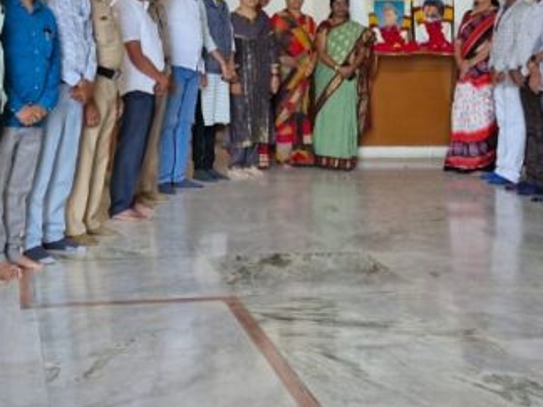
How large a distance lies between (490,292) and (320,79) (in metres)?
4.42

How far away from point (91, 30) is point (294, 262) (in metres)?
1.51

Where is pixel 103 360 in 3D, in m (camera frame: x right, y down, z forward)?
(-0.59, 0.55, 4.25)

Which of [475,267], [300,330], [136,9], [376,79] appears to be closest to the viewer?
[300,330]

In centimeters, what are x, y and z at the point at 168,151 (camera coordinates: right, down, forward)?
(-69, -35, 814)

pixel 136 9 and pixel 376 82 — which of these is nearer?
pixel 136 9

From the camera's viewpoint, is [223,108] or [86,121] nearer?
[86,121]

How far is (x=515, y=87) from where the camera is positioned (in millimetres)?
8507

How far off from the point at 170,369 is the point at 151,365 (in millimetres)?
76

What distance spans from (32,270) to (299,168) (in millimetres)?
4152

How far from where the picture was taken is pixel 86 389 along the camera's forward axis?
394 cm

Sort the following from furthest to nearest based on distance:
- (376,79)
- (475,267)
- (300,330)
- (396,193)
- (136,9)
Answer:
(376,79) > (396,193) > (136,9) > (475,267) > (300,330)

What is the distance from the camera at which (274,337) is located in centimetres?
459

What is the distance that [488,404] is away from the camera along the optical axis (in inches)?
151

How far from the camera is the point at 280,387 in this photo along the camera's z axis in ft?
13.1

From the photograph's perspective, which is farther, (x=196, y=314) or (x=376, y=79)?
(x=376, y=79)

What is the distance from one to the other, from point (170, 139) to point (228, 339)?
12.3ft

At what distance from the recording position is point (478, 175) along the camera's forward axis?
9.16 m

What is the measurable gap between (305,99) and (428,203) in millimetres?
2036

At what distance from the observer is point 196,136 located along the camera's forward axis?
888 cm

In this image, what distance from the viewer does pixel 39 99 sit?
210 inches

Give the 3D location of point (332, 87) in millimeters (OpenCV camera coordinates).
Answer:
(481, -908, 9428)

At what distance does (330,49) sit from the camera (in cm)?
943
